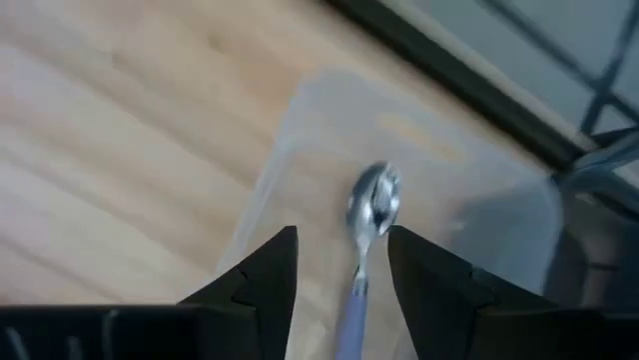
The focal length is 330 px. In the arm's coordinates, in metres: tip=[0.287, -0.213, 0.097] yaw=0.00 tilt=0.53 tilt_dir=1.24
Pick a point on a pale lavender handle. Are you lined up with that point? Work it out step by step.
Pale lavender handle: pixel (352, 325)
Where the gripper would land: (303, 231)
Gap right in the image ≈ 0.031 m
Gap up in the image ≈ -0.060 m
Image right, in the arm's axes = (cos(yaw), sin(yaw)) = (cos(0.00), sin(0.00)) = (1.000, 0.000)
Image up, in the arm's axes = (-sin(yaw), cos(yaw)) = (0.000, 1.000)
Move = gap right · image right + gap up · image up = 0.031 · (1.000, 0.000) + (-0.060) · (0.000, 1.000) = (0.031, -0.060) m
Target = tip + move = (0.287, -0.213) + (0.031, -0.060) = (0.318, -0.273) m
Distance to move = √(0.031² + (-0.060)²) = 0.068 m
Lined up (within 0.02 m)? 0.068 ≥ 0.02, so no
